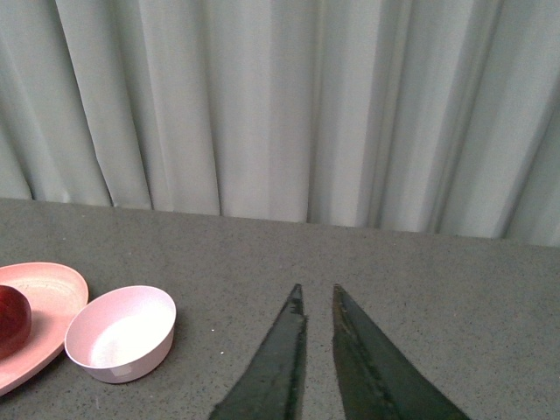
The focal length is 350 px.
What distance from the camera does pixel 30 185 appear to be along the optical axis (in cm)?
74.2

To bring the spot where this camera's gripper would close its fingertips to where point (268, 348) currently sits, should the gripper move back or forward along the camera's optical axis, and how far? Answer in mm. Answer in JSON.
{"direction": "back", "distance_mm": 27}

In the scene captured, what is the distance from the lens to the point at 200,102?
0.579 metres

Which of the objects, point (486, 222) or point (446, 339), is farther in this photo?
point (486, 222)

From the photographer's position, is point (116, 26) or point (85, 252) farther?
point (85, 252)

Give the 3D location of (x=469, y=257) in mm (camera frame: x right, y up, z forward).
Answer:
(321, -74, 589)

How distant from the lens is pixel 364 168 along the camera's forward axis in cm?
61.9

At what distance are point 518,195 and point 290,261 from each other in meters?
0.440

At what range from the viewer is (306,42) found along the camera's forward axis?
1.733 ft

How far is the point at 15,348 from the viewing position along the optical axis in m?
0.407

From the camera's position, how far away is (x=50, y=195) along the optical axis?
2.432 feet

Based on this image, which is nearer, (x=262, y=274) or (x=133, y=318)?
(x=133, y=318)

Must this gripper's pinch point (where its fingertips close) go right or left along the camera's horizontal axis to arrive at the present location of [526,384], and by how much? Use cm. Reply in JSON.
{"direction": "right", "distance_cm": 26.9}

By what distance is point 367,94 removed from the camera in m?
0.549

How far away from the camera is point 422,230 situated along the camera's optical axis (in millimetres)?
678

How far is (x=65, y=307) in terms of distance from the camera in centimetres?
47.4

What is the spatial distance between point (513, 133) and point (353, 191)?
0.896 ft

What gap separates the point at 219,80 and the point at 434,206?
0.459 meters

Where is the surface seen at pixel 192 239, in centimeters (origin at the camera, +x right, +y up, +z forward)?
(-15.7, -4.5, 62.7)

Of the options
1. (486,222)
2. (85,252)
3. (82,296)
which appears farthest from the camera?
(486,222)

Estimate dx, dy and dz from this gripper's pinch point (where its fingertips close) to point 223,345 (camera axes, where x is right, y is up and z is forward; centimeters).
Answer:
(-7.8, -13.9, 33.0)

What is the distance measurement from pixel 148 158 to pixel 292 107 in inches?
11.76

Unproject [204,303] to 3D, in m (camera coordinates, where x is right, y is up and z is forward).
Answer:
(-0.107, -0.125, 0.491)

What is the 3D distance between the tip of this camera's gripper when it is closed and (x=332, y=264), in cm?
47.8

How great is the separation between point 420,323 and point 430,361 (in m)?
0.060

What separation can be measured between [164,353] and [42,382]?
5.52 inches

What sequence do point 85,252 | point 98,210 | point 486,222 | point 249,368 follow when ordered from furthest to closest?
point 98,210
point 486,222
point 85,252
point 249,368
